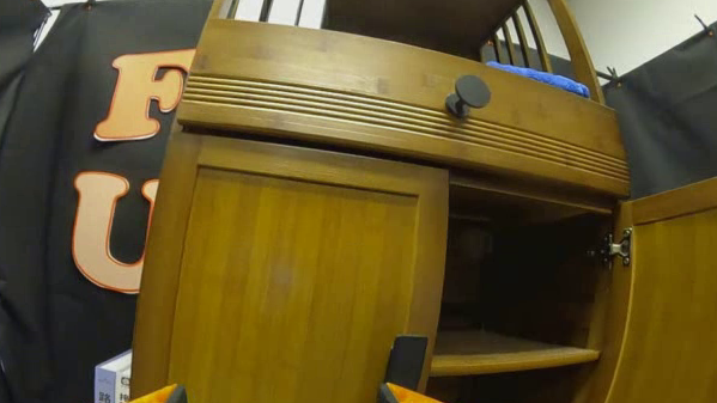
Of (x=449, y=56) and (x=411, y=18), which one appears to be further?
(x=411, y=18)

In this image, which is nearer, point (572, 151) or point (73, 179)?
point (572, 151)

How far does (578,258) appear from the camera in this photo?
19.26 inches

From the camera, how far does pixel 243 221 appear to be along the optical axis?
12.59 inches

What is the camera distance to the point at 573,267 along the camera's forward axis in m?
0.497

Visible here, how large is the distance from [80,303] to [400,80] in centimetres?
88.0

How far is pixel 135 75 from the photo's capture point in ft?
2.664

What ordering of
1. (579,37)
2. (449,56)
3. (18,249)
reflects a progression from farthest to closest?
1. (18,249)
2. (579,37)
3. (449,56)

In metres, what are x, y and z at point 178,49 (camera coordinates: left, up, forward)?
(0.455, 0.463, 0.855)

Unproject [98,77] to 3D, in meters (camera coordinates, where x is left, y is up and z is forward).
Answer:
(0.671, 0.386, 0.795)

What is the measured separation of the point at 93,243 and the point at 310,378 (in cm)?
70.7

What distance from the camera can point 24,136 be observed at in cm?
69.1

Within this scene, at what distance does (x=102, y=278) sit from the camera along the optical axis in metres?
0.720

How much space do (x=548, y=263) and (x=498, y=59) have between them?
528 millimetres

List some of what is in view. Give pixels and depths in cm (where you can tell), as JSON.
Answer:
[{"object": "inner shelf", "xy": [498, 353]}, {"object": "shoe cabinet", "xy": [396, 102], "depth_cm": 37.9}]

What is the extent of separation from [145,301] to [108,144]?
2.274 feet

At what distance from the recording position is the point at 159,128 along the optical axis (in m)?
0.793

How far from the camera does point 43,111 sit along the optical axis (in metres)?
0.731
